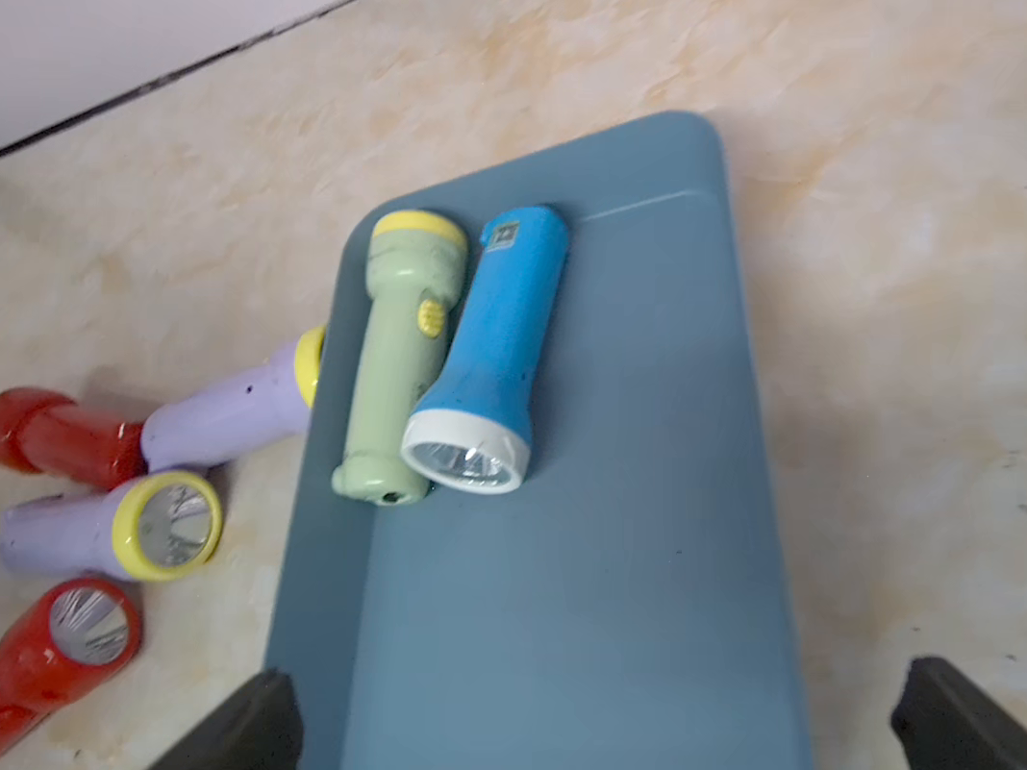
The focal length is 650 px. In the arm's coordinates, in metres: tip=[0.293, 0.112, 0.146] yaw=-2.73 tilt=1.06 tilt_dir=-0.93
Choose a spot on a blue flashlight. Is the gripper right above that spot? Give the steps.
Blue flashlight: at (466, 443)
Going straight down, the gripper lands at: (770, 742)
Gap right in the picture ≈ -0.091 m
Gap up in the picture ≈ 0.088 m
Picture right, in the arm's axes = (cos(yaw), sin(yaw)) = (cos(-2.73), sin(-2.73)) = (-0.916, -0.400)
Picture up, in the arm's axes = (-sin(yaw), cos(yaw)) = (0.400, -0.916)
Move = gap right × picture right + gap up × picture up = -0.091 × (-0.916, -0.400) + 0.088 × (0.400, -0.916) = (0.119, -0.044) m
New position = tip + move = (0.293, 0.112) + (0.119, -0.044) = (0.412, 0.068) m
Distance to move = √(0.119² + (-0.044)²) = 0.127 m
Lined up (within 0.02 m)? 0.127 ≥ 0.02, so no
